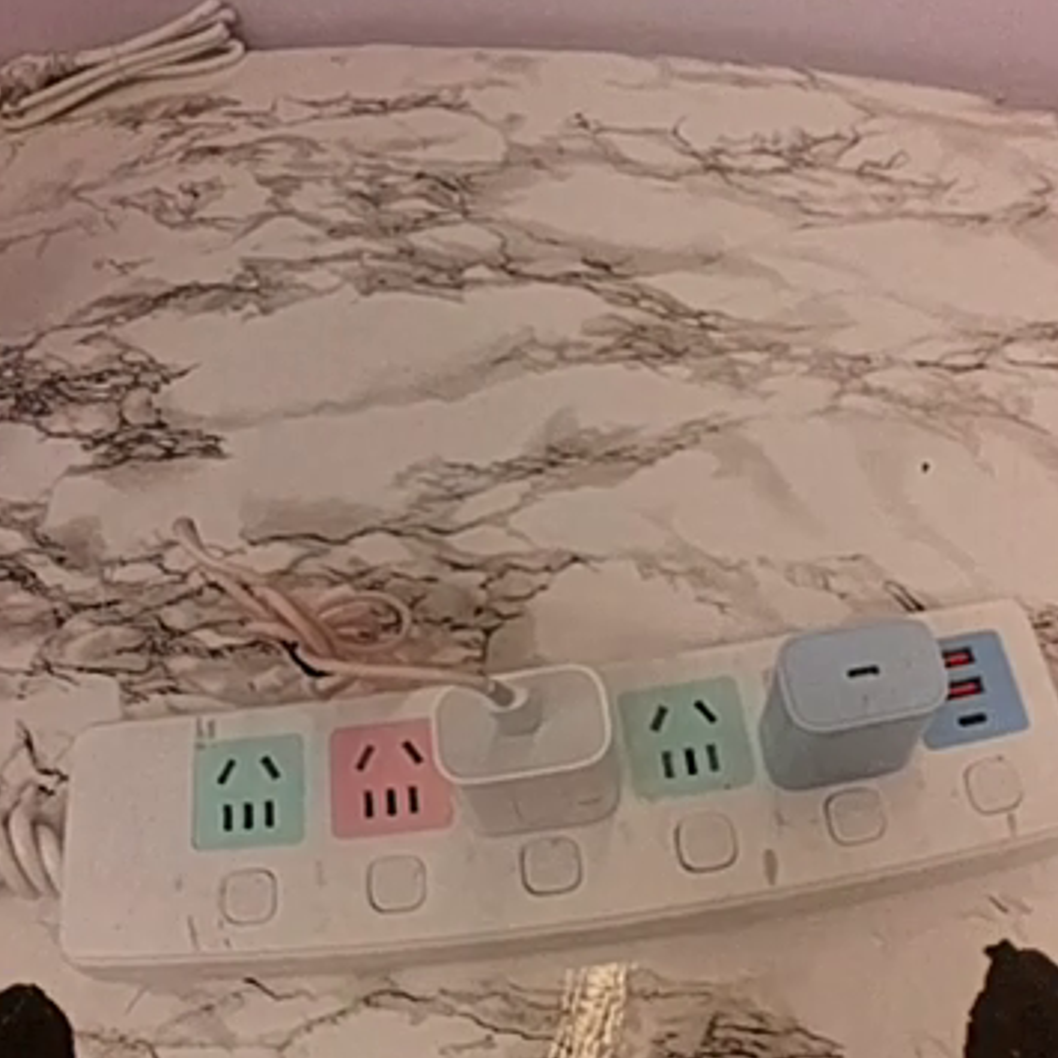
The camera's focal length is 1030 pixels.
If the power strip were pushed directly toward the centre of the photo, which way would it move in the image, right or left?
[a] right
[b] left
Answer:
a
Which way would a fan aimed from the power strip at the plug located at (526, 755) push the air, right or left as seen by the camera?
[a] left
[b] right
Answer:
b
